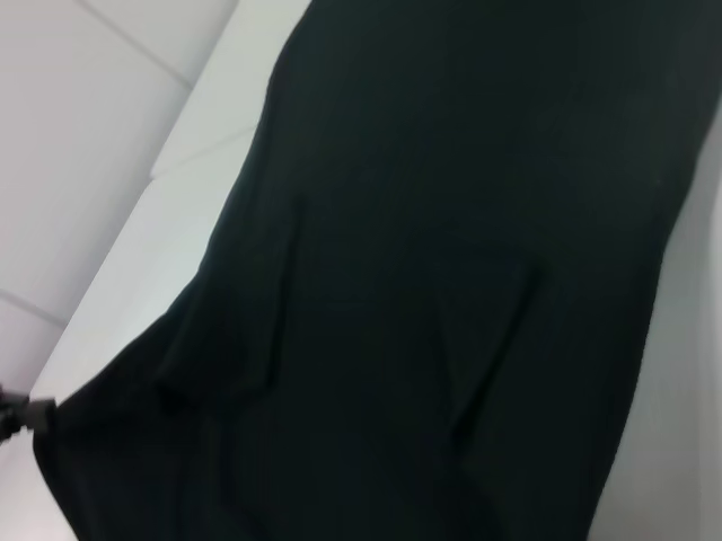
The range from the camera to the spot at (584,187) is 0.335 metres.
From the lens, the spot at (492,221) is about 0.365 metres away.
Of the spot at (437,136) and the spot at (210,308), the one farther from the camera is the spot at (210,308).
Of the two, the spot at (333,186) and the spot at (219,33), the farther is the spot at (219,33).
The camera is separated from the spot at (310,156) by 0.560 metres.
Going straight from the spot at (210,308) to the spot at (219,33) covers 0.670 metres.
